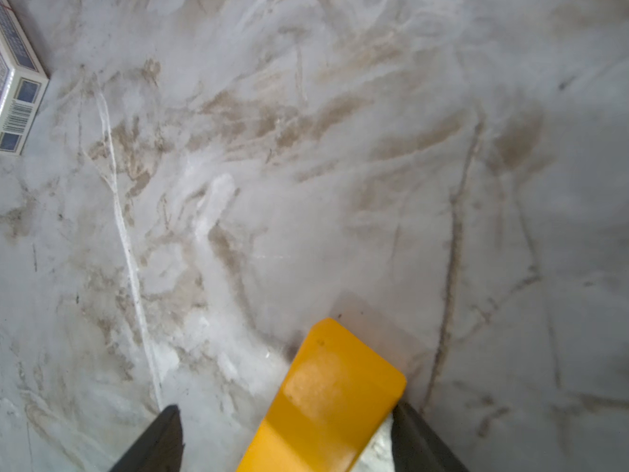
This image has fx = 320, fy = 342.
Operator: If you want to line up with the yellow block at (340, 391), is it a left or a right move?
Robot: Right
